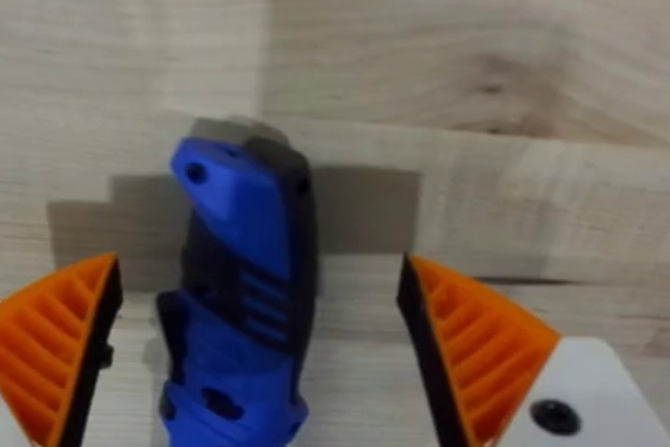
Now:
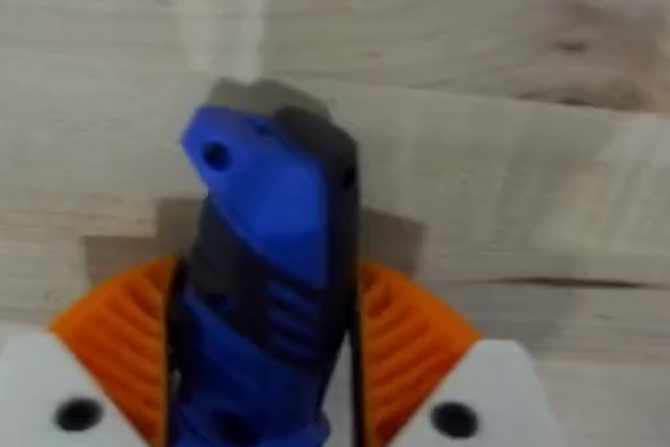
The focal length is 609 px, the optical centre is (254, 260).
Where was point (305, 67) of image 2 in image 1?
[283, 107]
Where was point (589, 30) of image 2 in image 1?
[502, 77]
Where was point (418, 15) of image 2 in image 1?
[369, 67]
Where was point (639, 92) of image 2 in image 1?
[546, 123]
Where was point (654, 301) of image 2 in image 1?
[579, 296]
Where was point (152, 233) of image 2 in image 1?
[162, 244]
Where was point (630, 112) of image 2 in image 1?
[541, 139]
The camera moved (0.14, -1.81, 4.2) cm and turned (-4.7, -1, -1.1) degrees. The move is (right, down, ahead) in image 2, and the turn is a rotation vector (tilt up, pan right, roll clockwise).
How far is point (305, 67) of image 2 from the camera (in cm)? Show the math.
Same point in image 1: (283, 107)
Lens distortion: small
With the camera's turn undone = (283, 107) rotated by (4.7, 1, 1.1) degrees = (298, 53)
Parallax in y = 53 - 67 = -14 px
Pixels from centre = 53 - 260 = -207 px
Depth = (focal length * move down - pixels from centre * move ahead) / parallax = (609 * (-1.81) - (-207) * 4.2) / (-14) = (-1102.29 - (-869.4)) / (-14) = -232.89 / (-14) = 16.6 cm
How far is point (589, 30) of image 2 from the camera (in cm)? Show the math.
Same point in image 1: (502, 77)
Lens distortion: small
With the camera's turn undone = (502, 77) rotated by (4.7, 1, 1.1) degrees = (526, 25)
Parallax in x = 526 - 589 = -63 px
Pixels from centre = 526 - 254 = 272 px
Depth = (focal length * move right - pixels from centre * move ahead) / parallax = (609 * 0.14 - 272 * 4.2) / (-63) = (85.26 - 1142.4) / (-63) = -1057.14 / (-63) = 16.8 cm
